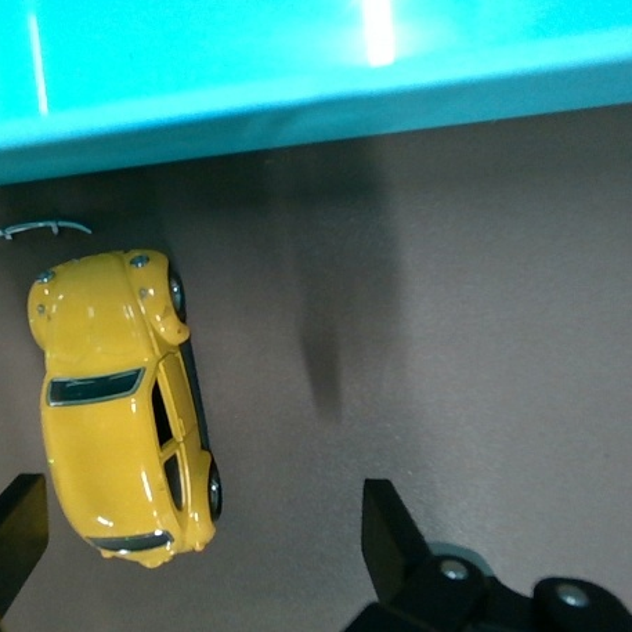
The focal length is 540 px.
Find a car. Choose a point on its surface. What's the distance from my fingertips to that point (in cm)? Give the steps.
Where the fingertips would meet: at (205, 508), depth ≈ 16.4 cm
Car: at (134, 476), depth ≈ 15.6 cm
Forward = object depth - fingertip depth = 15.6 - 16.4 = -0.8 cm
Right of the fingertips ≈ -2.0 cm
Down from the fingertips ≈ -1.2 cm
Total distance = √(forward² + right² + down²) = √((-0.8)² + (-2.0)² + (-1.2)²) = 2.5 cm
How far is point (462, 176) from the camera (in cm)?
16.1
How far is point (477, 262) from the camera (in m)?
0.16
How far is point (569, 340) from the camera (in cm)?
16.4
